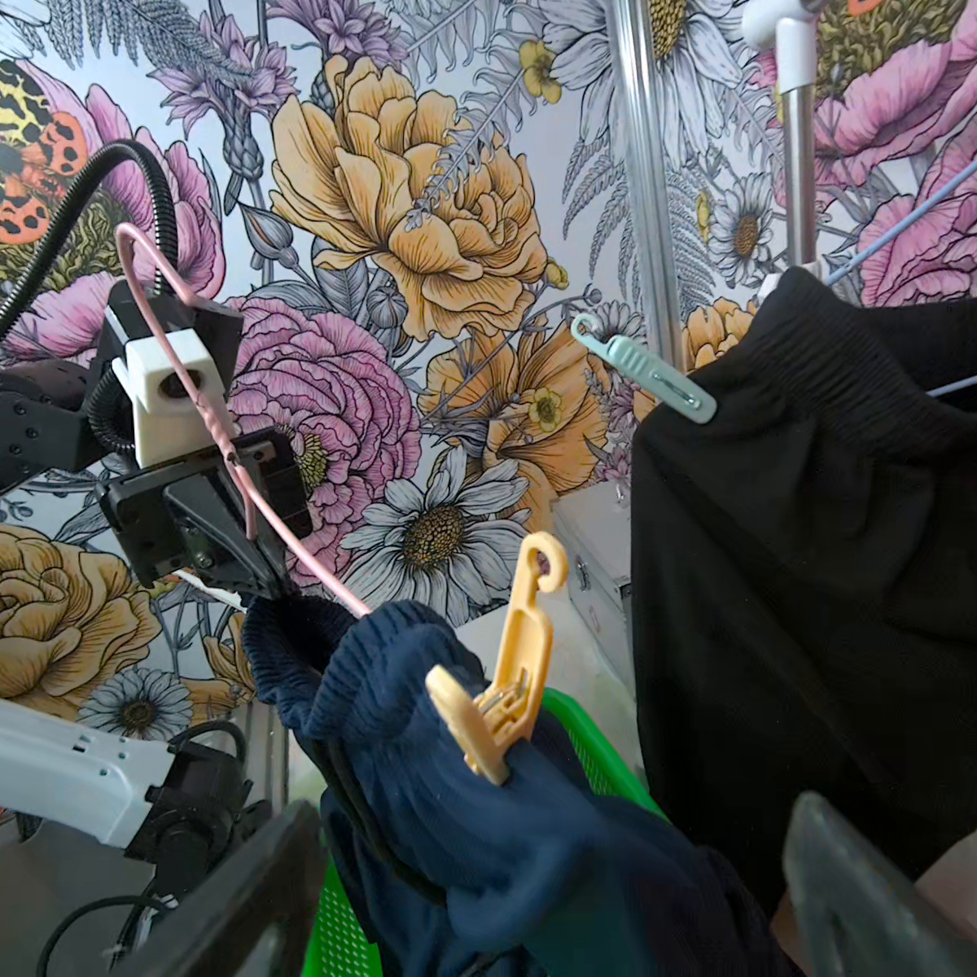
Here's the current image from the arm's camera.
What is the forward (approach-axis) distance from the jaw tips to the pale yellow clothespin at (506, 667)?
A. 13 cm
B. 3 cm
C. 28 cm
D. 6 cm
D
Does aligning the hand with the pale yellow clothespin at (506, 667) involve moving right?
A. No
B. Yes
A
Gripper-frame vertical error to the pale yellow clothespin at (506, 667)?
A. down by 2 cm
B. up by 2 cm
A
